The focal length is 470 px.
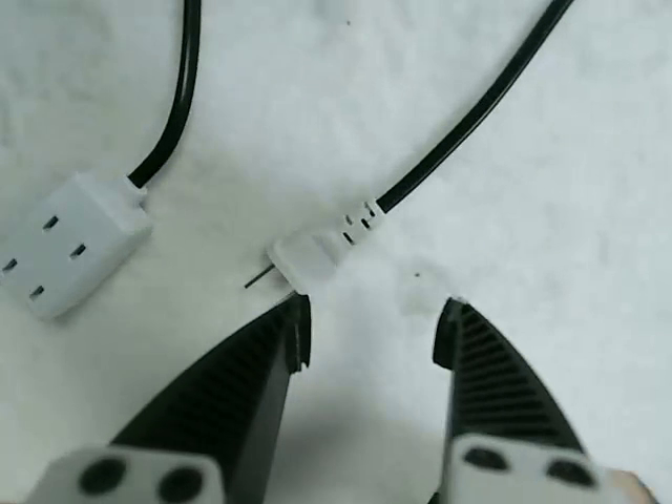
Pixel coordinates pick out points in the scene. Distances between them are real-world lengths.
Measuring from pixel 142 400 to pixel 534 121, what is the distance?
0.178 m

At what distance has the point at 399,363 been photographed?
0.176 metres

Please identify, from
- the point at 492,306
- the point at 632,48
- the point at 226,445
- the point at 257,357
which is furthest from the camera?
the point at 492,306

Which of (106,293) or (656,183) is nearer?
(656,183)

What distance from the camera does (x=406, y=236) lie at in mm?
161

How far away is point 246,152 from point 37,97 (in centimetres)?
7.3

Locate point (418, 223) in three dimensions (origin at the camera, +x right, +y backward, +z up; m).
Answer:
(0.024, -0.160, 0.010)

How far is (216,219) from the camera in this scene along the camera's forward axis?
166 millimetres

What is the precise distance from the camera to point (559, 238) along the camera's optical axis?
156 mm

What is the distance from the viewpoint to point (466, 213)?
0.515 ft

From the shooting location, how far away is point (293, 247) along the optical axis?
16.6 centimetres

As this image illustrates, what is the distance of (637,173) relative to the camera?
5.83 inches

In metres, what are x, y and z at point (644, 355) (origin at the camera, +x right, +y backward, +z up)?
(0.104, -0.165, -0.036)

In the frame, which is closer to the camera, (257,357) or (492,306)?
(257,357)

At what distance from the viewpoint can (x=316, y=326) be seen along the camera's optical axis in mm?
175

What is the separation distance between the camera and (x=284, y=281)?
0.171m

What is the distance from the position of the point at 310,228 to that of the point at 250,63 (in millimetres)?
56

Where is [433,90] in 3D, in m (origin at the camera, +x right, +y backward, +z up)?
(0.027, -0.147, 0.050)

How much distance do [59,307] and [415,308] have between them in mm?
127

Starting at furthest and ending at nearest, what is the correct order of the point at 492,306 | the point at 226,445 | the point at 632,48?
the point at 492,306
the point at 632,48
the point at 226,445

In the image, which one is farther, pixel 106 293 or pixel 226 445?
pixel 106 293

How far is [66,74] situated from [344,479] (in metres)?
0.181

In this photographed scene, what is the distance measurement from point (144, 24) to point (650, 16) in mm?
152
